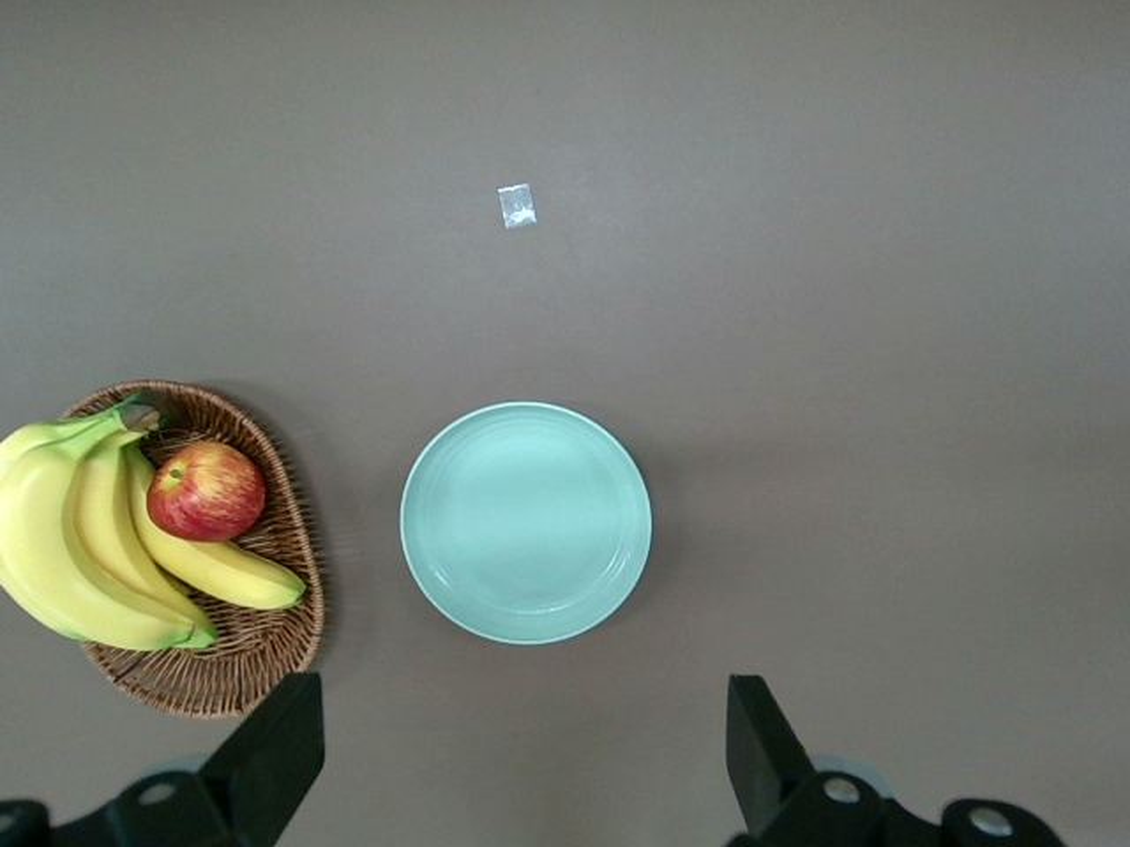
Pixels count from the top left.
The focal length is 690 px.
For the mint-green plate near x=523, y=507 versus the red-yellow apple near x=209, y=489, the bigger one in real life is the mint-green plate.
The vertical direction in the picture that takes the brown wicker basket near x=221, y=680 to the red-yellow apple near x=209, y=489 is up.
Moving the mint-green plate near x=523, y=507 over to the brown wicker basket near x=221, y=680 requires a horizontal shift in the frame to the left.
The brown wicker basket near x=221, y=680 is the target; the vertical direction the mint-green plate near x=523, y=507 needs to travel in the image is down.
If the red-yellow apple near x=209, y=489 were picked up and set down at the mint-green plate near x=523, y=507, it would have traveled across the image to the right.
